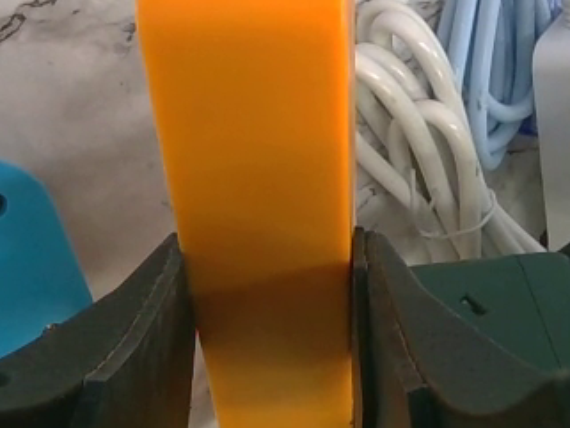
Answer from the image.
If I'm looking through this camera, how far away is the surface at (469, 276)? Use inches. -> 7.1in
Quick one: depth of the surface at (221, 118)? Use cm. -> 10.6cm
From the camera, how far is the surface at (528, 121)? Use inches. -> 11.0in
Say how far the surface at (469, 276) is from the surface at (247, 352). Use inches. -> 2.7in
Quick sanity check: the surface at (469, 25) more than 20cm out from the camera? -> yes
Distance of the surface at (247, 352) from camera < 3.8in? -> no
